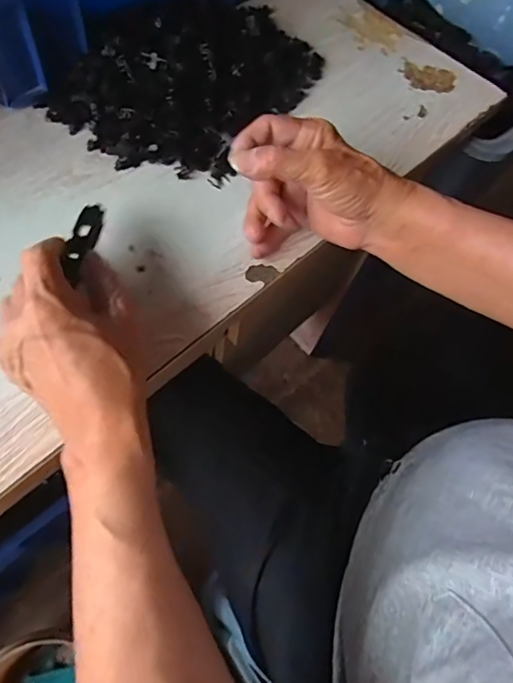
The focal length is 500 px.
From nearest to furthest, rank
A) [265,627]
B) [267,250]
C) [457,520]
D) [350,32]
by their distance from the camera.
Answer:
[457,520], [267,250], [265,627], [350,32]

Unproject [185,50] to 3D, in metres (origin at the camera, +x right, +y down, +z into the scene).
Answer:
(-0.064, -0.266, 0.419)

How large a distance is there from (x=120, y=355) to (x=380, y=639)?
0.26 metres

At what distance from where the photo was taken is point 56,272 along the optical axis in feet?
1.00

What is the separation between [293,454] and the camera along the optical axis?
1.889ft

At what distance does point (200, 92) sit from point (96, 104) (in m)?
0.10

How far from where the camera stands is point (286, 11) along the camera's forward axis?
0.52m

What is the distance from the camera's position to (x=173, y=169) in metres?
0.43

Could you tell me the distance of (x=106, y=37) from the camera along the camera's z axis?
0.43 metres

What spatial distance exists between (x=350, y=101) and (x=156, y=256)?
0.26 meters

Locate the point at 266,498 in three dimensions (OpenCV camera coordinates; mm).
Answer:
(8, 152, 530)

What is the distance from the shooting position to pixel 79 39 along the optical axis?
16.54 inches

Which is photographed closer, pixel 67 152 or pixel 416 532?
pixel 416 532

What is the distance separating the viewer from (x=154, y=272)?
0.40 metres

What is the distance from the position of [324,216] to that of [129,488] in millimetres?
231

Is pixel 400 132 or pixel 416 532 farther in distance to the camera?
pixel 400 132

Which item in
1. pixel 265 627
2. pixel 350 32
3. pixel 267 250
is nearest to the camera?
pixel 267 250

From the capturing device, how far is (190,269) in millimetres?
407

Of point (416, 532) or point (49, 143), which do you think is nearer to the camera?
point (416, 532)

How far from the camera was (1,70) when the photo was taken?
15.99 inches

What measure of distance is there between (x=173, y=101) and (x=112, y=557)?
0.36 metres

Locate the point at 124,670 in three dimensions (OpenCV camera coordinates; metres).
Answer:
(-0.068, 0.162, 0.274)

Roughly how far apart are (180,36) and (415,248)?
0.28 metres
